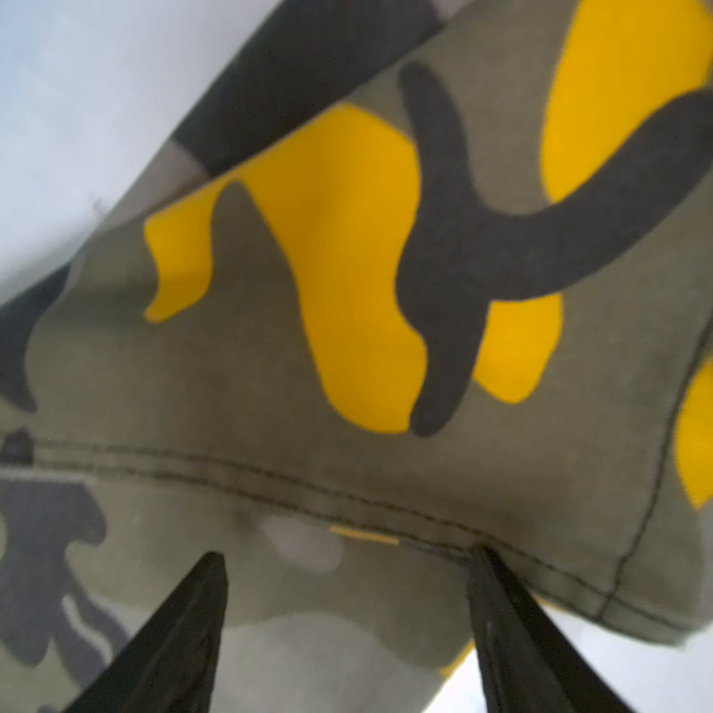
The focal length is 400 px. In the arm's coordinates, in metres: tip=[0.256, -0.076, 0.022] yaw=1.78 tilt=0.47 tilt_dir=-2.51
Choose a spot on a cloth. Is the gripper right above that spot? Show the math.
Cloth: at (507, 300)
Where the gripper would land: (349, 551)
Gap right in the picture ≈ 0.037 m
Gap up in the picture ≈ 0.061 m
Picture right, in the arm's axes = (cos(yaw), sin(yaw)) = (cos(1.78), sin(1.78)) = (-0.208, 0.978)
Picture up, in the arm's axes = (-sin(yaw), cos(yaw)) = (-0.978, -0.208)
Move = gap right · picture right + gap up · picture up = 0.037 · (-0.208, 0.978) + 0.061 · (-0.978, -0.208) = (-0.067, 0.023) m
Target = tip + move = (0.256, -0.076) + (-0.067, 0.023) = (0.189, -0.053) m
Distance to move = √((-0.067)² + 0.023²) = 0.071 m
Lined up (within 0.02 m)? 0.071 ≥ 0.02, so no
